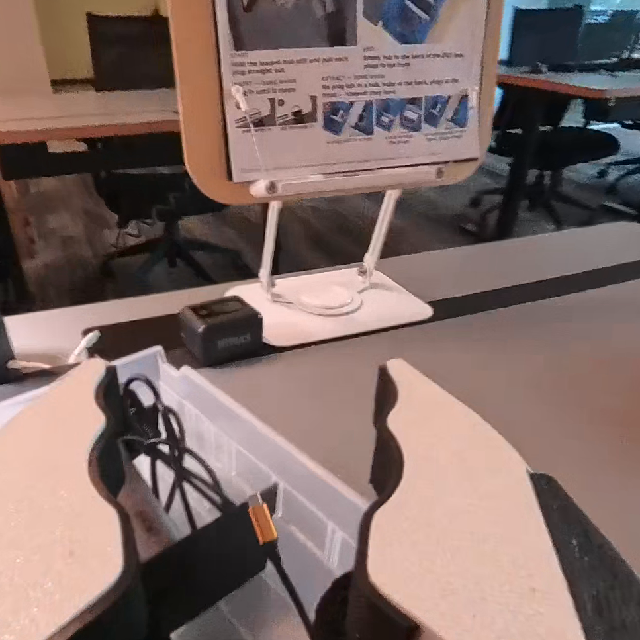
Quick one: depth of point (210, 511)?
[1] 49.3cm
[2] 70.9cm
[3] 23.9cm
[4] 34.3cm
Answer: [4] 34.3cm
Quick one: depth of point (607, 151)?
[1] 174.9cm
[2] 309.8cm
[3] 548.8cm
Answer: [2] 309.8cm
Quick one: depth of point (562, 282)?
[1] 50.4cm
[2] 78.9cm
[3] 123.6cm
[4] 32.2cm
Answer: [2] 78.9cm
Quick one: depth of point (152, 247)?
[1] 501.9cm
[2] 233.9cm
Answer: [2] 233.9cm
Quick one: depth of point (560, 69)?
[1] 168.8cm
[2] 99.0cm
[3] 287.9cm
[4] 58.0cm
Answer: [3] 287.9cm
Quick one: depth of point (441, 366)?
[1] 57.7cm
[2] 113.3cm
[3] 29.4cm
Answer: [1] 57.7cm
